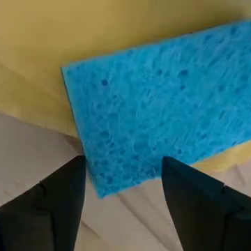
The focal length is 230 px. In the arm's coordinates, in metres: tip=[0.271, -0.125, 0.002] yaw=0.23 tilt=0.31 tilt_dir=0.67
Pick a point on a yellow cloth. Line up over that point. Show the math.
Yellow cloth: pixel (20, 56)
Going straight down, the gripper lands at: (125, 165)
Error right in the image: about -0.044 m
Error up in the image: about 0.050 m
Image right, in the arm's axes = (cos(yaw), sin(yaw)) = (cos(0.23), sin(0.23)) = (0.974, 0.228)
Image up, in the arm's axes = (-sin(yaw), cos(yaw)) = (-0.228, 0.974)
Move = error right * image right + error up * image up = -0.044 * (0.974, 0.228) + 0.050 * (-0.228, 0.974) = (-0.054, 0.039) m
Target = tip + move = (0.271, -0.125) + (-0.054, 0.039) = (0.217, -0.086) m
Length of the move = sqrt((-0.054)^2 + 0.039^2) = 0.067 m
Already lined up (within 0.02 m)? 0.067 >= 0.02, so no
